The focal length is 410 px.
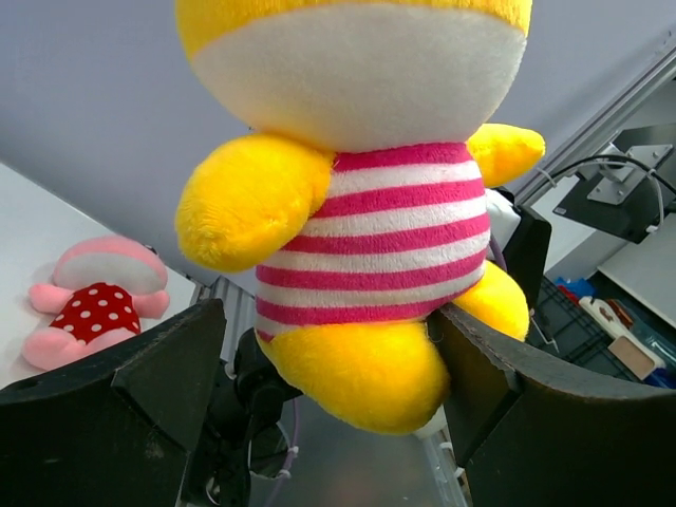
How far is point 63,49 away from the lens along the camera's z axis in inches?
21.41

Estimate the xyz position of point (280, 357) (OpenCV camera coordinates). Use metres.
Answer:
(-0.019, 0.030, 0.127)

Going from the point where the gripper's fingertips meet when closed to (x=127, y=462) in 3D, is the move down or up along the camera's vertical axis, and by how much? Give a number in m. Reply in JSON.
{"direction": "down", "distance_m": 0.026}

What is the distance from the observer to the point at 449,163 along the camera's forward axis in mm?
115

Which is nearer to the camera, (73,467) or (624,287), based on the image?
(73,467)

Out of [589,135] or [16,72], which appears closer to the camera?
[16,72]

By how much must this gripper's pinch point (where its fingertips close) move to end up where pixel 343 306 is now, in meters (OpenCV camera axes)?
(0.007, -0.003, -0.031)

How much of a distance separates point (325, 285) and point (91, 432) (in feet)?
0.212

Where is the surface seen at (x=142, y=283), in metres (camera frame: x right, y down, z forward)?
(-0.226, 0.027, 0.466)

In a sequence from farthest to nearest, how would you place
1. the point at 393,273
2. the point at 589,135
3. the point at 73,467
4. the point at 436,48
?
the point at 589,135
the point at 393,273
the point at 436,48
the point at 73,467

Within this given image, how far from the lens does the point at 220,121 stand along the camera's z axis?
2.026 feet

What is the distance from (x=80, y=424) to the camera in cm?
7.0

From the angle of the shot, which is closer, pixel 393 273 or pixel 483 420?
pixel 483 420

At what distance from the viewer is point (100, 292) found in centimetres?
43.5

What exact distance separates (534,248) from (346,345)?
329mm

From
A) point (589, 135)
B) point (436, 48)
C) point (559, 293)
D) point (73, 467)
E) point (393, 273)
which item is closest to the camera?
point (73, 467)

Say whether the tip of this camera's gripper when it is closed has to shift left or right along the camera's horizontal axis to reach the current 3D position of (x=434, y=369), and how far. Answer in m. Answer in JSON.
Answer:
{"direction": "right", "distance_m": 0.033}

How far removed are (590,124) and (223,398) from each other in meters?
0.701

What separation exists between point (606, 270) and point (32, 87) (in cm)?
300.5

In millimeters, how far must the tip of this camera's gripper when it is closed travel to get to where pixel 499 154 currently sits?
86

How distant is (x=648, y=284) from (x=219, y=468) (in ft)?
9.229

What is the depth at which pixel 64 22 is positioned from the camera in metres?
0.530

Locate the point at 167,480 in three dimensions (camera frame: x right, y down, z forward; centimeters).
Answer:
(-4.4, 5.6, 10.4)

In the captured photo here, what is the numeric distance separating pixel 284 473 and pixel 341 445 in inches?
6.21

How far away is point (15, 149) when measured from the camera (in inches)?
23.02

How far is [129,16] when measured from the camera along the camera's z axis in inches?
21.16

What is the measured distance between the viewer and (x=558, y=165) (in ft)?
2.291
